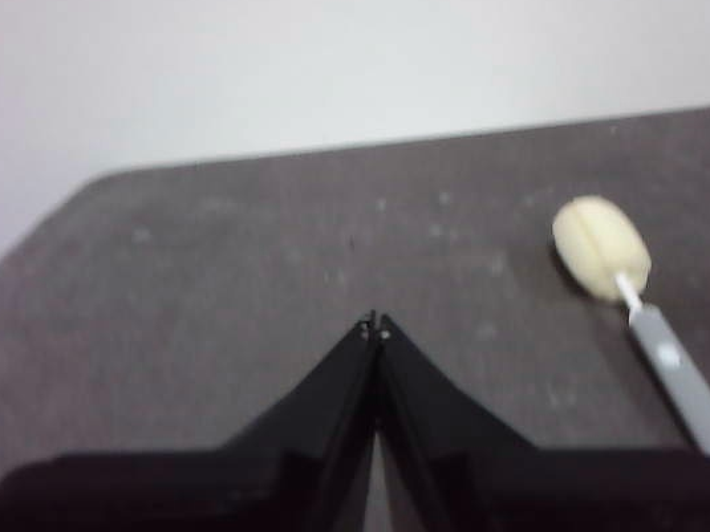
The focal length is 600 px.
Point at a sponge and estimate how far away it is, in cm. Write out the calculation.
Pixel: (599, 243)
Edge pixels: (568, 269), (635, 229)
Apparent span = √((635 − 568)² + (269 − 229)²) = 78 px
Actual span ≈ 5.3 cm
Distance = focal length × actual span ÷ apparent span = 600 × 5.3 ÷ 78 = 40.8 cm
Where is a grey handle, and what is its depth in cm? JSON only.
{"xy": [705, 418], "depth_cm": 29.5}
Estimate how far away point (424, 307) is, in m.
0.435
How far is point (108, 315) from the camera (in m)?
0.474
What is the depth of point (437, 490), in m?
0.071
